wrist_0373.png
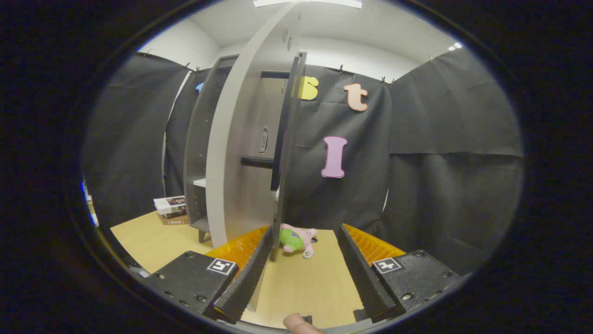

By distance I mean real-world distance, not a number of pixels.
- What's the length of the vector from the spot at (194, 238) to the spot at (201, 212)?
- Approximately 18.4 cm.
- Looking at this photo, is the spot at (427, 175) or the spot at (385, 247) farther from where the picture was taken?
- The spot at (427, 175).
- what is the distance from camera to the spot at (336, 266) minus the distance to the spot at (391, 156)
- Approximately -39.6 cm.
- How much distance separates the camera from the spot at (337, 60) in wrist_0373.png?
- Approximately 93.2 cm.
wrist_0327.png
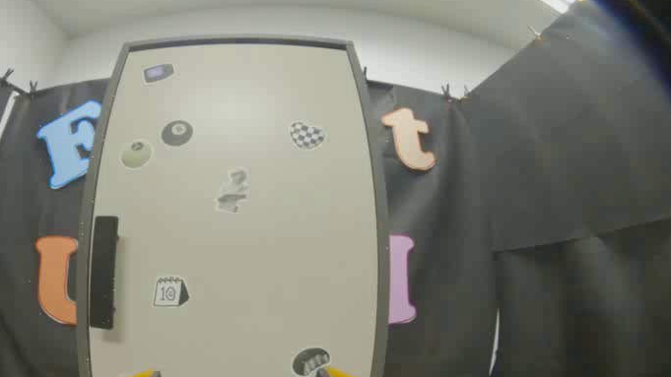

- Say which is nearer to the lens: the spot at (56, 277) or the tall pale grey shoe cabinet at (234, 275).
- The tall pale grey shoe cabinet at (234, 275).
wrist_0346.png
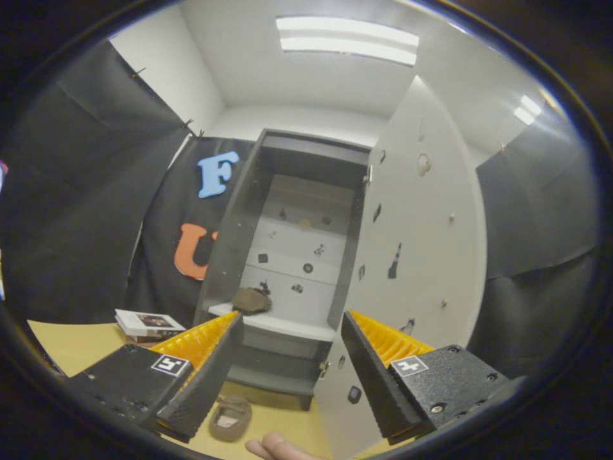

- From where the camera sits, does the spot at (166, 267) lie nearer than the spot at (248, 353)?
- No.
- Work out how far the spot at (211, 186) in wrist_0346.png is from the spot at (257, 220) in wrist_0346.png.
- Approximately 51.5 cm.
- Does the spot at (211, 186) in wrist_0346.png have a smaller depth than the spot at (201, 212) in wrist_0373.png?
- No.
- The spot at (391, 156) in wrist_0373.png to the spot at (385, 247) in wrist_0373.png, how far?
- Approximately 99.7 cm.
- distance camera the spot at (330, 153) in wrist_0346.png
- Approximately 65.9 cm.
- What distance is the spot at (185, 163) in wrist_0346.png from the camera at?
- Approximately 111.9 cm.
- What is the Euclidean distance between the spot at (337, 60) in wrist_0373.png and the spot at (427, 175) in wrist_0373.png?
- Approximately 123.2 cm.
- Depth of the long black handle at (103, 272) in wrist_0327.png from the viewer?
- Approximately 31.9 cm.
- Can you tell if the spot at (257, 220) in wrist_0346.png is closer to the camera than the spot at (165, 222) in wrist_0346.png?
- Yes.
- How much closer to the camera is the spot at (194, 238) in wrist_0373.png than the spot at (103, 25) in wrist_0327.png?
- 125.3 cm.
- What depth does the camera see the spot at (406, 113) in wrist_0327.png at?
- Approximately 131.3 cm.
